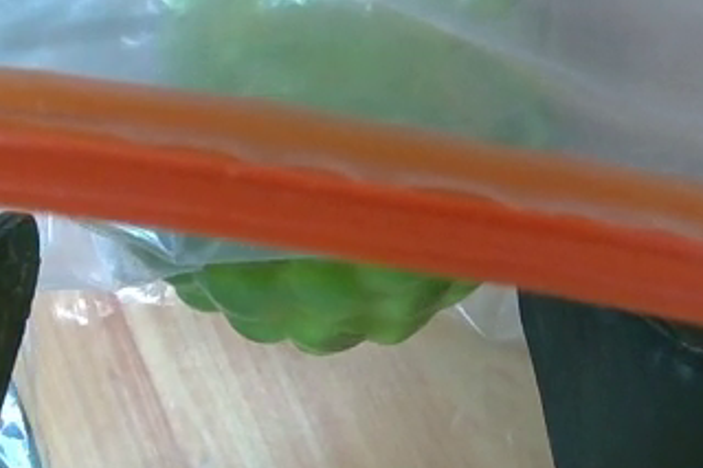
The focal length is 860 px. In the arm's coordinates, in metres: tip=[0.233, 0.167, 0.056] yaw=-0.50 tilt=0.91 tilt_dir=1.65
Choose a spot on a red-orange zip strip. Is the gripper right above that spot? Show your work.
Red-orange zip strip: pixel (20, 141)
Spot straight below the gripper: (272, 238)
Gap right in the image ≈ 0.004 m
Gap up in the image ≈ 0.024 m
Image right, in the arm's axes = (cos(yaw), sin(yaw)) = (cos(-0.50), sin(-0.50)) = (0.878, -0.479)
Image up, in the arm's axes = (-sin(yaw), cos(yaw)) = (0.479, 0.878)
Move = gap right × image right + gap up × image up = 0.004 × (0.878, -0.479) + 0.024 × (0.479, 0.878) = (0.015, 0.019) m
New position = tip + move = (0.233, 0.167) + (0.015, 0.019) = (0.248, 0.186) m
Distance to move = √(0.015² + 0.019²) = 0.024 m
Lined up (within 0.02 m)? 0.024 ≥ 0.02, so no
